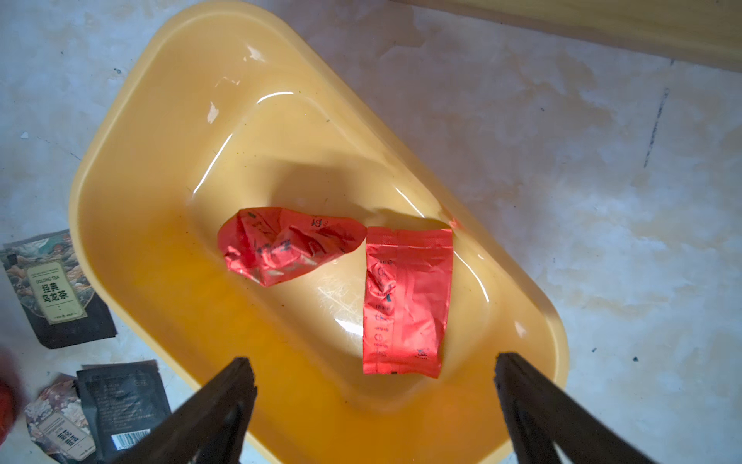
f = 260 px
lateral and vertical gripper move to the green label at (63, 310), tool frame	Left 27.0 centimetres / down 7.1 centimetres.
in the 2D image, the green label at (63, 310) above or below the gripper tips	Above.
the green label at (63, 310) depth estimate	22.6 centimetres.
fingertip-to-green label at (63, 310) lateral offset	Left 27.0 centimetres.
